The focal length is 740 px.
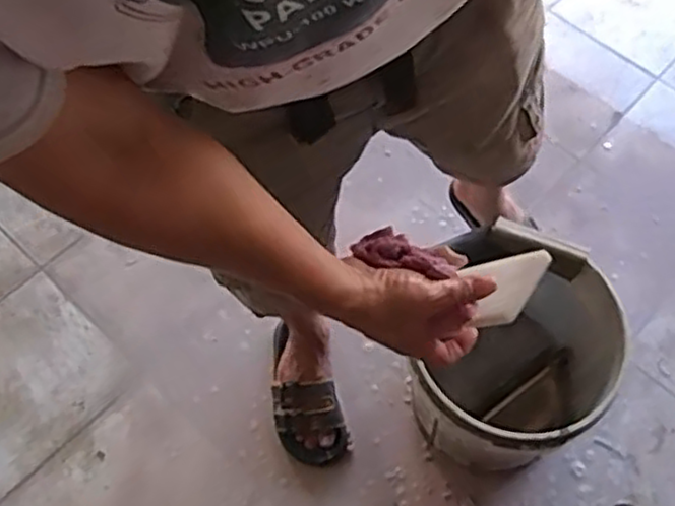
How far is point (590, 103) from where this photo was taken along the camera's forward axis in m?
1.536

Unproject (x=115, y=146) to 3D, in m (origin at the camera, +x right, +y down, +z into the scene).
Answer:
(-0.124, -0.059, 0.423)

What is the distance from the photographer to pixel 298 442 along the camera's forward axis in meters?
1.225

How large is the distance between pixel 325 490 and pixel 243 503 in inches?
5.18

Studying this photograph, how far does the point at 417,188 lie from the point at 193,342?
509 mm

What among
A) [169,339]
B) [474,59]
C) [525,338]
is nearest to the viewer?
[474,59]

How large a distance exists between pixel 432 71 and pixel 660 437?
879 millimetres

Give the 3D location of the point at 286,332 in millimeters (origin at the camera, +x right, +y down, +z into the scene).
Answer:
(-88, 137, 1278)

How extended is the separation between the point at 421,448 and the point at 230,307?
423 millimetres

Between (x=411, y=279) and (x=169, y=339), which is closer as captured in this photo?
(x=411, y=279)

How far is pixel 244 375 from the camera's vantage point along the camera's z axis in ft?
4.222

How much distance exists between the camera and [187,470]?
1209mm

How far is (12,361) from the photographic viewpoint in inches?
51.64

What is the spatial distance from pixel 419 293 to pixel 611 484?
78.9cm

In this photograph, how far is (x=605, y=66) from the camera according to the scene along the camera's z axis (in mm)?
1586

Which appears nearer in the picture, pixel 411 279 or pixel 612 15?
pixel 411 279

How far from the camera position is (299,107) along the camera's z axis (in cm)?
64.2

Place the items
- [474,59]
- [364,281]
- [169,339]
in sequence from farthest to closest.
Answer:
[169,339]
[474,59]
[364,281]

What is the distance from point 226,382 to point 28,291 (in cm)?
40.6

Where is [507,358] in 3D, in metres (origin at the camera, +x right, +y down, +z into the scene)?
(0.276, 0.170, 1.185)

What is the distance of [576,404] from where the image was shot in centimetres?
113.3

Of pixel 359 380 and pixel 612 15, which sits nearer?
pixel 359 380

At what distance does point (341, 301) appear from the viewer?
0.568 m
